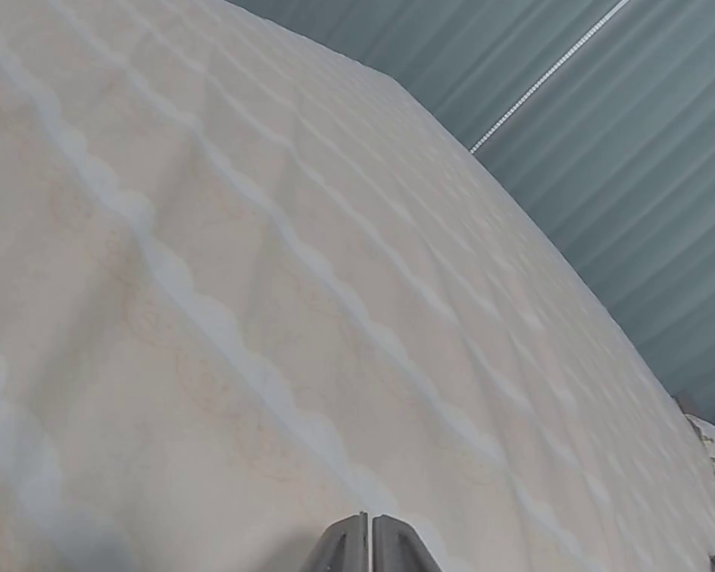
Would you say the spot at (496, 139) or the spot at (638, 445) is farther from the camera?
the spot at (496, 139)

Find the distance between the spot at (452, 287) and the camera.
31.2 centimetres

depth from camera for the spot at (632, 201)
120.7 centimetres

Estimate the camera's range to the spot at (515, 141).
131.3 centimetres

What's the depth of the spot at (423, 405) in this frame?
18.8 centimetres

How far off is the spot at (36, 248) from whoever took this picture?
10.9 centimetres

